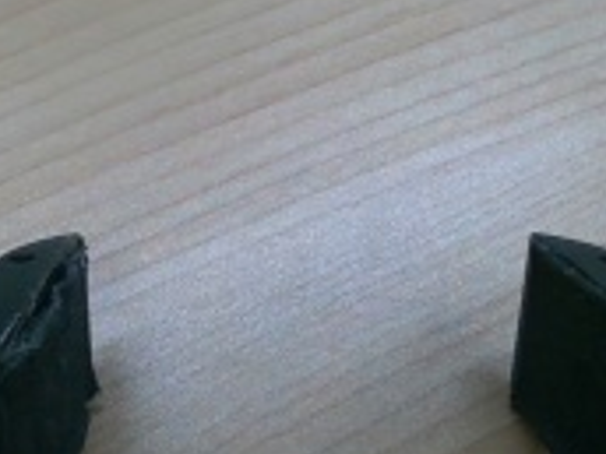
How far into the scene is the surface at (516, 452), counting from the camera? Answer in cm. 10.5 cm.
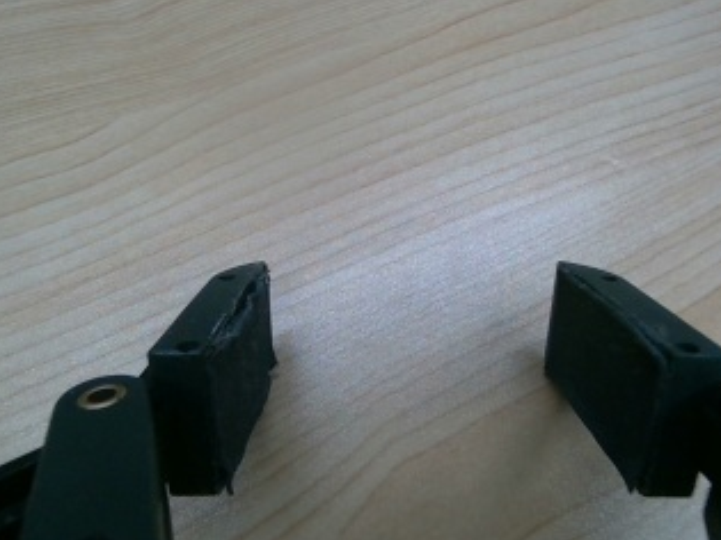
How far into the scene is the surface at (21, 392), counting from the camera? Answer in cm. 10.5 cm.
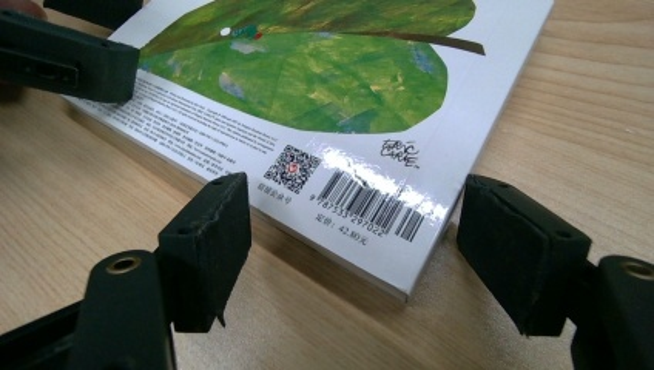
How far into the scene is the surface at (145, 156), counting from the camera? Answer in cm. 14.0 cm.
